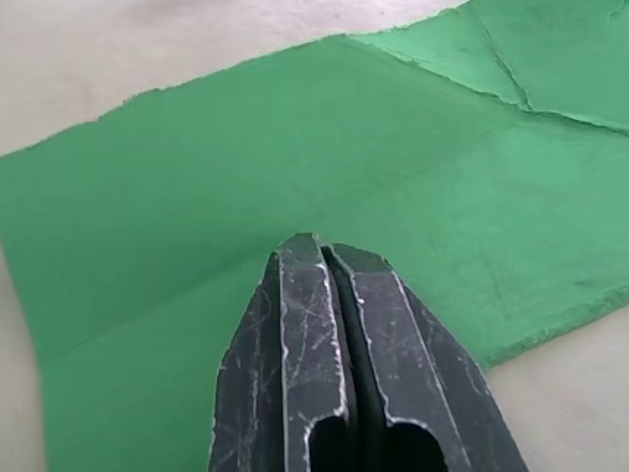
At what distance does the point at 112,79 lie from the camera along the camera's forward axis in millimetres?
145

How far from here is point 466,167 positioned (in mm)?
119

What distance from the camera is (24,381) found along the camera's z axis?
102 mm

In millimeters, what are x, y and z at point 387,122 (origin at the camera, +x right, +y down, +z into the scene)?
(16, -25, 126)

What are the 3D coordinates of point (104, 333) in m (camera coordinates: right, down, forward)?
(-0.038, 0.018, 0.105)

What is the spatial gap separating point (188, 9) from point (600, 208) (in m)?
0.120

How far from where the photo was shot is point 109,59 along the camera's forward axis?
15.1 cm

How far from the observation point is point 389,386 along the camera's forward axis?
6.4 centimetres

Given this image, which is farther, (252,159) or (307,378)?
(252,159)

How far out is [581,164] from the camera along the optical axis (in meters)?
0.118

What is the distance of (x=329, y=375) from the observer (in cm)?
6.4

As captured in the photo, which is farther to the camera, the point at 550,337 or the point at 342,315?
the point at 550,337

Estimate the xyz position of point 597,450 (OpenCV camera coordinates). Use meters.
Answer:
(0.045, 0.034, 0.095)

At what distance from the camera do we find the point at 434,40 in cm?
14.2

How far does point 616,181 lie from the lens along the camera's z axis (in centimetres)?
11.5

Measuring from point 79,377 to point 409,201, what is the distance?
7.0cm

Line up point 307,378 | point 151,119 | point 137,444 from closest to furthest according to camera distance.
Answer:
point 307,378, point 137,444, point 151,119

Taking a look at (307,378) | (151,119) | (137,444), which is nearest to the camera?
(307,378)

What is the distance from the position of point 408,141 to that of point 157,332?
2.53 inches

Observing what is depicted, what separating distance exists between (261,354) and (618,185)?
85 millimetres

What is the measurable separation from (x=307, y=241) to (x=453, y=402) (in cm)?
3.4

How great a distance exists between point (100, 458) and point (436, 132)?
89 millimetres
